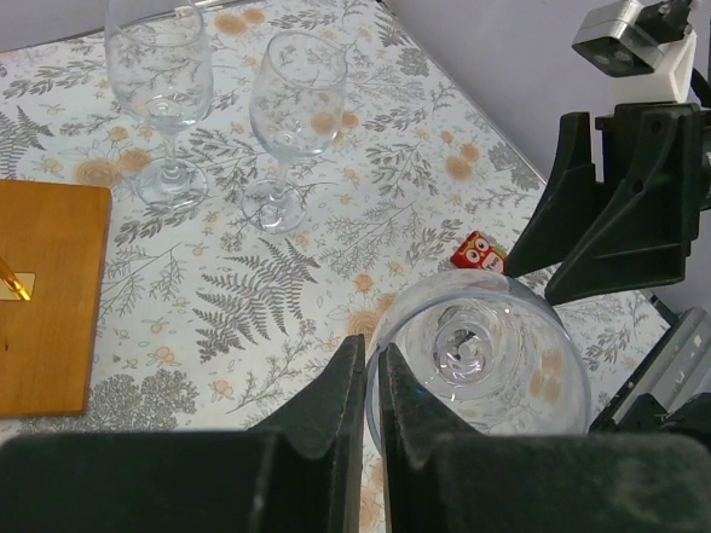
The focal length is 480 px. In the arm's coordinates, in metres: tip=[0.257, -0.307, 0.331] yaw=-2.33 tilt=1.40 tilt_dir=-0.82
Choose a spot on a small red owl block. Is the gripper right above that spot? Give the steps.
Small red owl block: pixel (477, 253)
Spot straight below the gripper: (254, 482)
Gap right in the picture ≈ 0.219 m
Gap up in the picture ≈ 0.263 m
Picture right, in the arm's axes = (cos(yaw), sin(yaw)) = (cos(-2.33), sin(-2.33)) = (-0.688, -0.725)
Picture up, in the arm's axes = (-sin(yaw), cos(yaw)) = (0.725, -0.688)
Move = gap right × picture right + gap up × picture up = 0.219 × (-0.688, -0.725) + 0.263 × (0.725, -0.688) = (0.040, -0.340) m
Goal = tip + move = (0.257, -0.307) + (0.040, -0.340) = (0.297, -0.647) m
Distance to move = √(0.040² + (-0.340)²) = 0.342 m
Lined up (within 0.02 m)? 0.342 ≥ 0.02, so no
